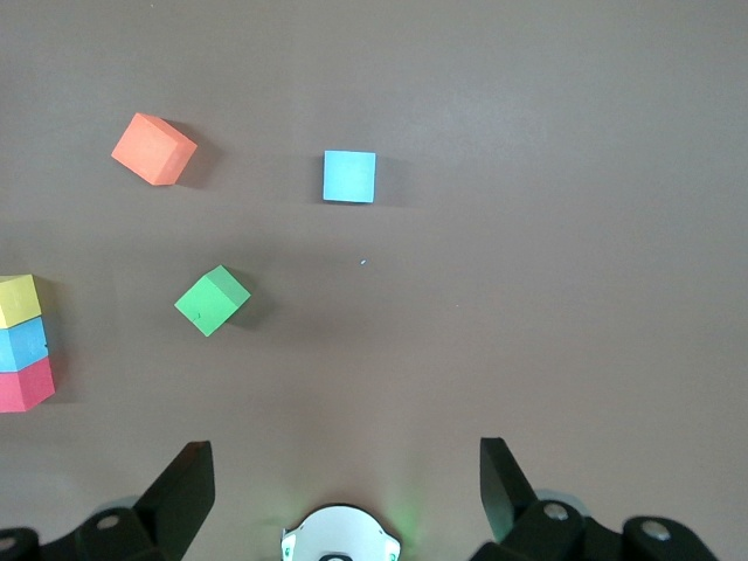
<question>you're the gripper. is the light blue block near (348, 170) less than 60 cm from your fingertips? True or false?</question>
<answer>true</answer>
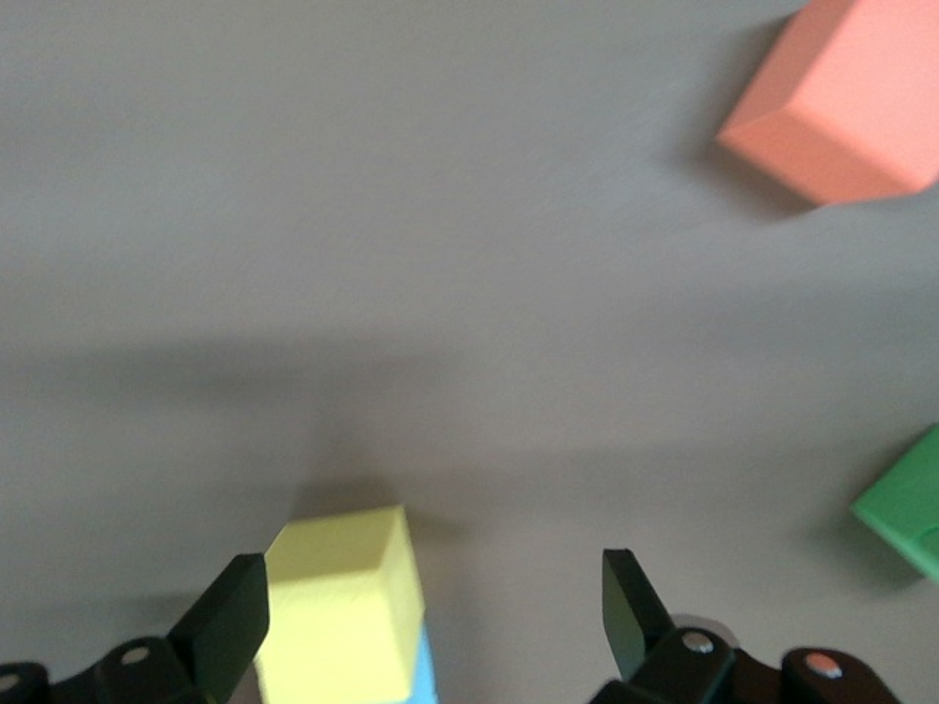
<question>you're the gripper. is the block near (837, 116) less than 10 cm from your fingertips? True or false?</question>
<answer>false</answer>
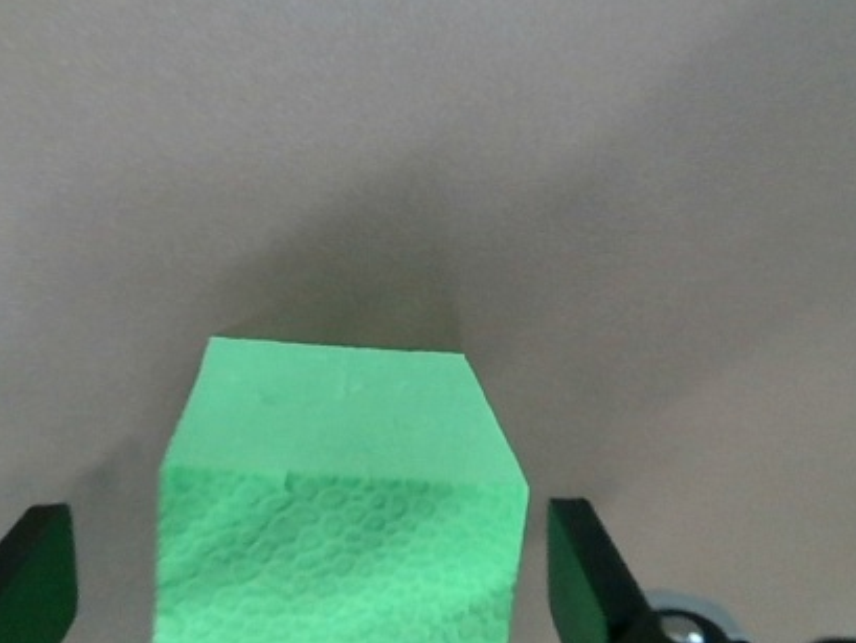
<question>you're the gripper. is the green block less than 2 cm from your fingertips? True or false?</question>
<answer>false</answer>
